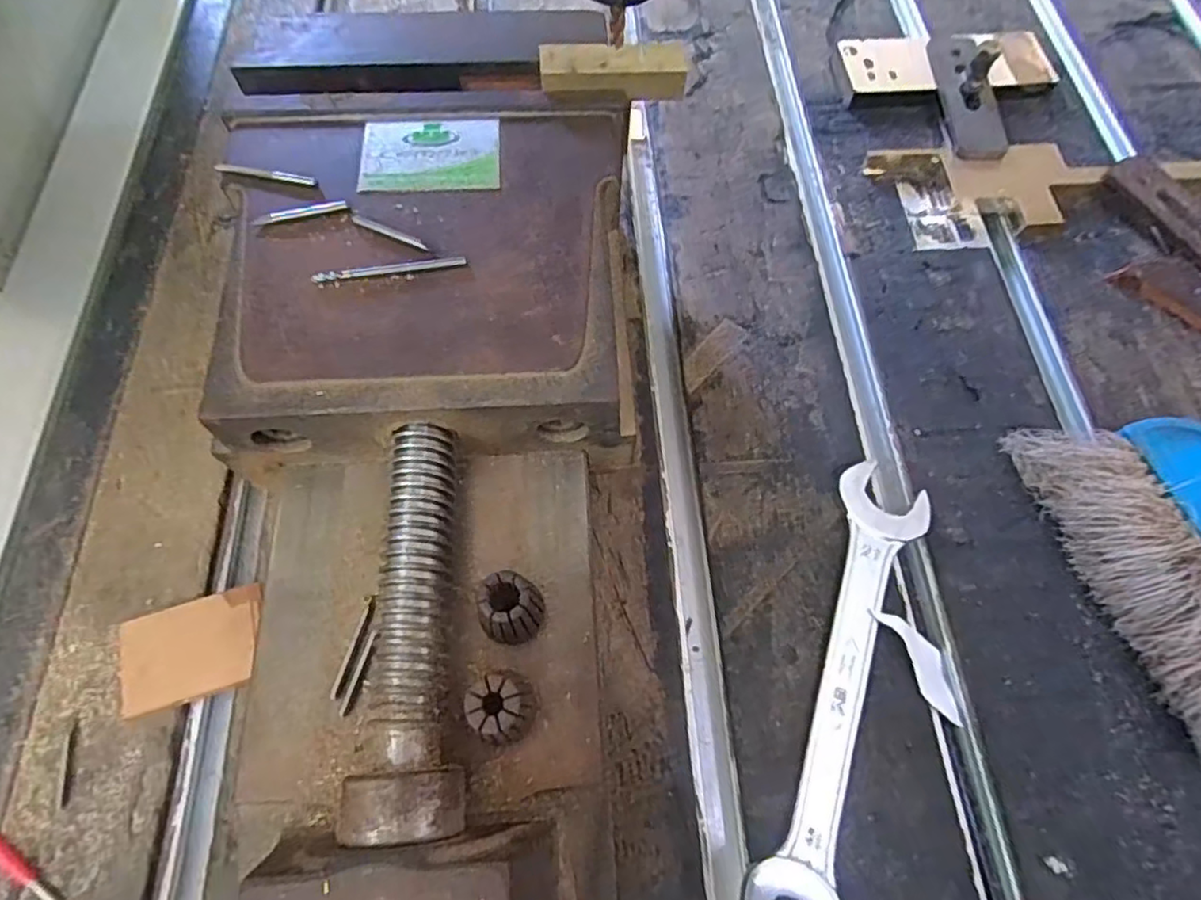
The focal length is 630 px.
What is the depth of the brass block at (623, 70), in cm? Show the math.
Edge pixels: (539, 71), (689, 67)
Real size ~ 5.8 cm
Apparent size = sqrt((689 - 539)**2 + (71 - 67)**2) = 150 px
Distance from the camera = focal length * real size / apparent size = 630 * 5.8 / 150 = 24.4 cm
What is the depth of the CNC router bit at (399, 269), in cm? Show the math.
Edge pixels: (310, 280), (468, 261)
Real size ~ 5.2 cm
Apparent size = sqrt((468 - 310)**2 + (280 - 261)**2) = 159 px
Distance from the camera = focal length * real size / apparent size = 630 * 5.2 / 159 = 20.6 cm
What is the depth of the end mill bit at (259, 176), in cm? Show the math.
Edge pixels: (213, 167), (318, 183)
Real size ~ 3.7 cm
Apparent size = sqrt((318 - 213)**2 + (183 - 167)**2) = 106 px
Distance from the camera = focal length * real size / apparent size = 630 * 3.7 / 106 = 22.0 cm
